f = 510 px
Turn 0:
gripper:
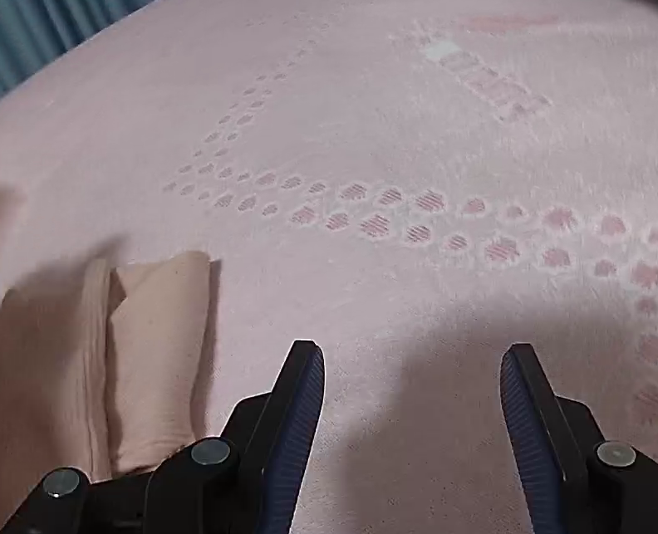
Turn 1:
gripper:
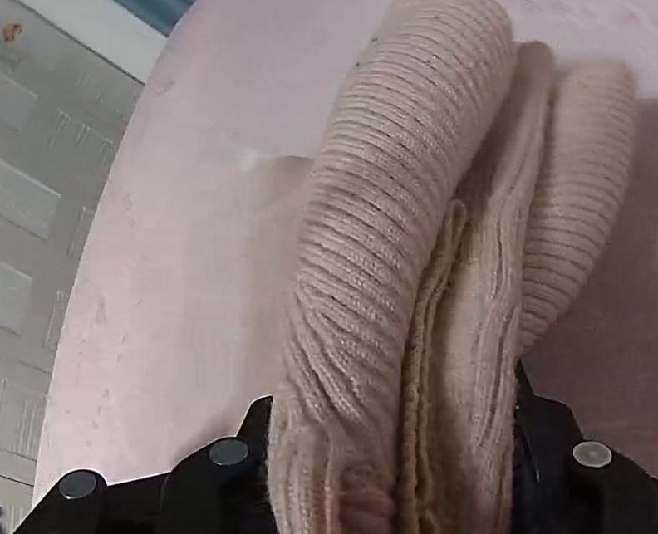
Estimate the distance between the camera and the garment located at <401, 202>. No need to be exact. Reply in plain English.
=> Along the camera's viewing axis, the garment located at <401, 202> is 0.10 m out.
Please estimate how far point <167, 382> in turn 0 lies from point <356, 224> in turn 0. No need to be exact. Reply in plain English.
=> The distance separating point <167, 382> in turn 0 and point <356, 224> in turn 0 is roughly 0.14 m.
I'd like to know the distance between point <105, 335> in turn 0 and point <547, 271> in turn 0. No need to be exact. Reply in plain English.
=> The vector from point <105, 335> in turn 0 to point <547, 271> in turn 0 has a length of 0.25 m.
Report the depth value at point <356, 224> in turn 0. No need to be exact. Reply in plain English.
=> From the lens, point <356, 224> in turn 0 is about 0.30 m away.
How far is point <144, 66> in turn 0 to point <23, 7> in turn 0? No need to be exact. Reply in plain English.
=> The Euclidean distance from point <144, 66> in turn 0 to point <23, 7> in turn 0 measures 1.50 m.
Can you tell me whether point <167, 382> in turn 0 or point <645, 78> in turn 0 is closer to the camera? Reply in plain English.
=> In the comparison between point <167, 382> in turn 0 and point <645, 78> in turn 0, the closer to the camera is point <167, 382> in turn 0.
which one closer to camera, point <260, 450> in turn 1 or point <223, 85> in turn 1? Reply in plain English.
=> Of point <260, 450> in turn 1 and point <223, 85> in turn 1, the shallower in depth is point <260, 450> in turn 1.
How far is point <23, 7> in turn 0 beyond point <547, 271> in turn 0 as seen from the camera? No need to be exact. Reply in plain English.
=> The front-to-back separation from point <547, 271> in turn 0 back to point <23, 7> in turn 0 is 1.43 m.
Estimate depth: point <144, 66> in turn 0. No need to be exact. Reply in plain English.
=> The estimated depth of point <144, 66> in turn 0 from the camera is 0.76 m.
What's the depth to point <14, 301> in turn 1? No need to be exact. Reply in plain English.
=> Along the camera's viewing axis, point <14, 301> in turn 1 is 1.57 m out.
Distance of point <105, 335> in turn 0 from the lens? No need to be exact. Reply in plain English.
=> In camera coordinates, point <105, 335> in turn 0 has a depth of 0.29 m.
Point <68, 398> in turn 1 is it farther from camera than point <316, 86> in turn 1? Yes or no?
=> Yes.
